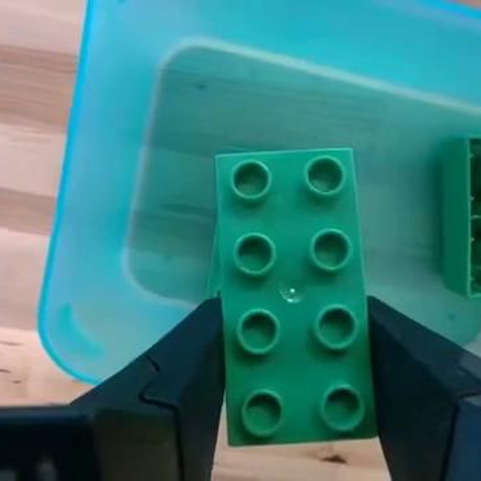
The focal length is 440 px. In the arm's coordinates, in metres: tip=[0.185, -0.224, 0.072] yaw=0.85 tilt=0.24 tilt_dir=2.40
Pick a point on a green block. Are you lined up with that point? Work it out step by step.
Green block: at (289, 247)
Spot straight below the gripper: (292, 315)
Error right in the picture ≈ -0.002 m
Error up in the picture ≈ 0.019 m
Picture right, in the arm's axes = (cos(yaw), sin(yaw)) = (cos(0.85), sin(0.85)) = (0.660, 0.751)
Picture up, in the arm's axes = (-sin(yaw), cos(yaw)) = (-0.751, 0.660)
Move = error right × picture right + error up × picture up = -0.002 × (0.660, 0.751) + 0.019 × (-0.751, 0.660) = (-0.016, 0.011) m
Goal = tip + move = (0.185, -0.224) + (-0.016, 0.011) = (0.169, -0.213) m
Distance to move = √((-0.016)² + 0.011²) = 0.019 m
Lined up (within 0.02 m)? 0.019 < 0.02, so yes
